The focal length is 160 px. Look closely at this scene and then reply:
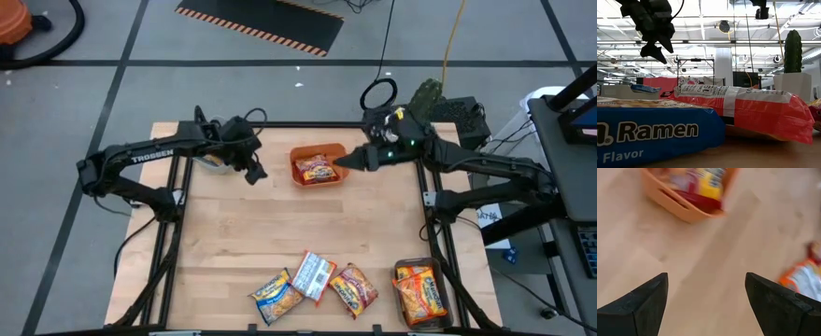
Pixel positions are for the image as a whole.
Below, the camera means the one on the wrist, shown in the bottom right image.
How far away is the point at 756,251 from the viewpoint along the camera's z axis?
348 millimetres

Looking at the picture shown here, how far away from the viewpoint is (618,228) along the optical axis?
0.732 feet

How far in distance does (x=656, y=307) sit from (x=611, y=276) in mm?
175

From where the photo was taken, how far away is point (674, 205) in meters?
0.228

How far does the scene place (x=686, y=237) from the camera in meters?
0.275

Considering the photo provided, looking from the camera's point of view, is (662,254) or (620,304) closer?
(620,304)

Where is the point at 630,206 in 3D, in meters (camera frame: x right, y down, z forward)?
(-0.124, -0.072, 0.235)

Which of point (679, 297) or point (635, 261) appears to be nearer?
point (635, 261)

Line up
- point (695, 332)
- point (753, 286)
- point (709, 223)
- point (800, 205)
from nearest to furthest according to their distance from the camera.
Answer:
1. point (753, 286)
2. point (695, 332)
3. point (709, 223)
4. point (800, 205)

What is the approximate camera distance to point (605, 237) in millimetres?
213

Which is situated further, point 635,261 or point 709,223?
point 709,223

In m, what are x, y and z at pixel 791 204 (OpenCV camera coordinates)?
(0.214, -0.125, 0.429)

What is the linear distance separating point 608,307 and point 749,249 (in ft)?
1.014

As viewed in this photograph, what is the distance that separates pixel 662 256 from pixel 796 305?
0.216 m

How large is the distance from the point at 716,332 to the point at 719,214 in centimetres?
20.3

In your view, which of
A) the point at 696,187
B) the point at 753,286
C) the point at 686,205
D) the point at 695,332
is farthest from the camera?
the point at 695,332

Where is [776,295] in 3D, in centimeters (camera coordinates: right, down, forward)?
(3.1, 2.1, 7.6)

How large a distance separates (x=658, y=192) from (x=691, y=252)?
0.113 metres

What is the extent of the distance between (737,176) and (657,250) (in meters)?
0.243

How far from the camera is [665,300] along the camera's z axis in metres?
0.095

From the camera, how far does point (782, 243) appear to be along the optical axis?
1.288 feet

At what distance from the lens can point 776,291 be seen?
78 mm

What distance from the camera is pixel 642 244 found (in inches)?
9.33
